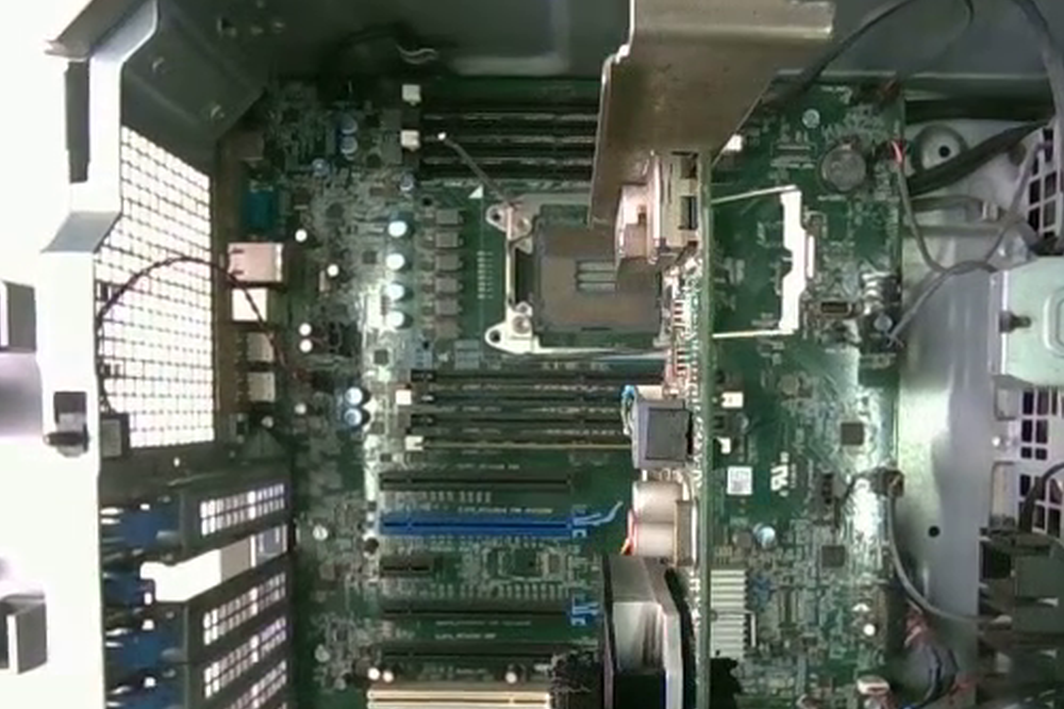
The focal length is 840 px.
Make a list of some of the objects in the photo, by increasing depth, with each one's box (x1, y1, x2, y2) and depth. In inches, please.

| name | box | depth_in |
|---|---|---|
| black cable | [896, 143, 1043, 277] | 14.8 |
| black cable | [913, 632, 960, 709] | 15.7 |
| black cable | [909, 123, 1041, 198] | 15.9 |

